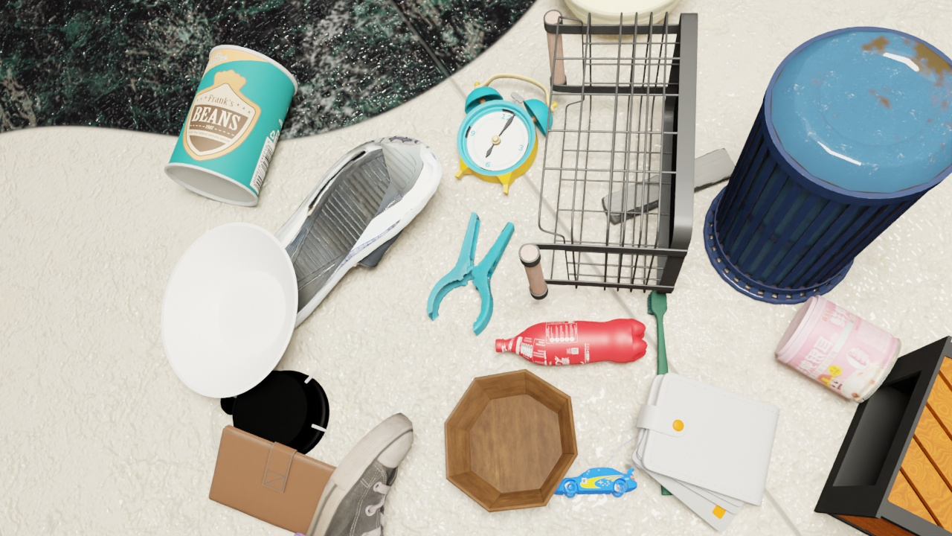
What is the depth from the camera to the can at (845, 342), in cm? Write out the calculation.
Edge pixels: (790, 323), (887, 376)
True size across the line of sight ~ 9.6 cm
Size in the image = sqrt((887 - 790)**2 + (376 - 323)**2) = 111 px
Focal length ~ 680 px
Distance = focal length * true size / size in the image = 680 * 9.6 / 111 = 58.8 cm
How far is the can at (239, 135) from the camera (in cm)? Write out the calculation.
Edge pixels: (257, 52), (207, 197)
True size across the line of sight ~ 17.0 cm
Size in the image = sqrt((257 - 207)**2 + (197 - 52)**2) = 153 px
Distance = focal length * true size / size in the image = 680 * 17.0 / 153 = 75.6 cm
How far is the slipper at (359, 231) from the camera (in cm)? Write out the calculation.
Edge pixels: (435, 155), (295, 325)
True size across the line of sight ~ 23.0 cm
Size in the image = sqrt((435 - 295)**2 + (325 - 155)**2) = 220 px
Distance = focal length * true size / size in the image = 680 * 23.0 / 220 = 71.1 cm
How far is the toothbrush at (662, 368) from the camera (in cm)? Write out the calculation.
Edge pixels: (657, 291), (661, 493)
True size across the line of sight ~ 18.8 cm
Size in the image = sqrt((661 - 657)**2 + (493 - 291)**2) = 202 px
Distance = focal length * true size / size in the image = 680 * 18.8 / 202 = 63.3 cm
